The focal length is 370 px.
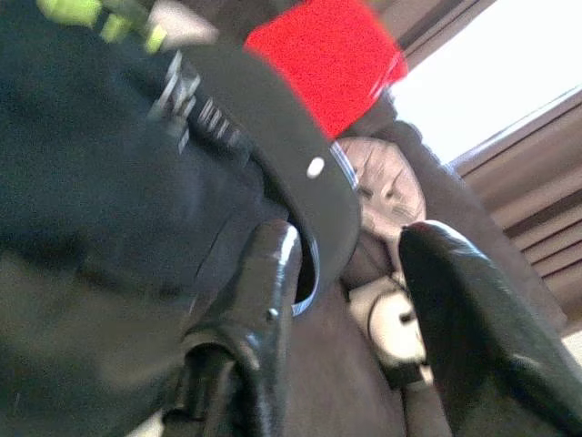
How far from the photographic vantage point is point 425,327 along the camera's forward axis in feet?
0.287

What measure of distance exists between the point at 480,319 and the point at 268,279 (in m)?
0.037

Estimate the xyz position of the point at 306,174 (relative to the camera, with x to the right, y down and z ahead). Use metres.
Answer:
(0.024, -0.062, 0.570)

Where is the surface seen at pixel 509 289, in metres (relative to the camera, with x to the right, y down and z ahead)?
(0.039, 0.013, 0.065)

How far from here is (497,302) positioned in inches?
2.48

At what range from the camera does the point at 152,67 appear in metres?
0.208

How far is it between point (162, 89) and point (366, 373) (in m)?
0.854

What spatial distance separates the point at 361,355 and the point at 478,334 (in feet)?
3.038

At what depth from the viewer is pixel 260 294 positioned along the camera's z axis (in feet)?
0.213

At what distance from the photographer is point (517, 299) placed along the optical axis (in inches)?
2.50

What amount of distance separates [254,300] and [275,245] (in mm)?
19

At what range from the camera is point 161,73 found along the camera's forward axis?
21.6 centimetres

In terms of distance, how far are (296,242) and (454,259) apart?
3.5 centimetres

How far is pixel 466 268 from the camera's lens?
70 millimetres

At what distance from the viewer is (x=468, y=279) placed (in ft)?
0.224

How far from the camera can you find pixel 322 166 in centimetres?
58.2

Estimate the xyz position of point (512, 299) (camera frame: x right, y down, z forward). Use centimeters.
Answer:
(3.8, 1.5, 6.3)

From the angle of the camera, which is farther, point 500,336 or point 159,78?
point 159,78
